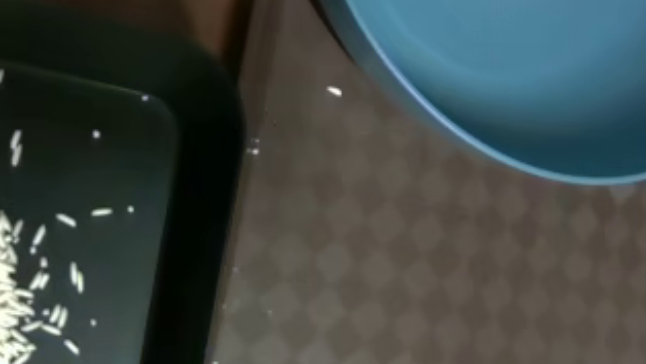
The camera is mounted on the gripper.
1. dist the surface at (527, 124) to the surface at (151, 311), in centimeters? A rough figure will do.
16 centimeters
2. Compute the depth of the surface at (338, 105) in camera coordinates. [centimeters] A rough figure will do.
25 centimeters
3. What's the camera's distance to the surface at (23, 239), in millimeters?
199 millimeters
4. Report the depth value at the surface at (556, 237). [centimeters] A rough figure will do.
29 centimeters
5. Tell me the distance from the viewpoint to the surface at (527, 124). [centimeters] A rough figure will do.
27 centimeters
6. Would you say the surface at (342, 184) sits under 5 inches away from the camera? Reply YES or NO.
NO
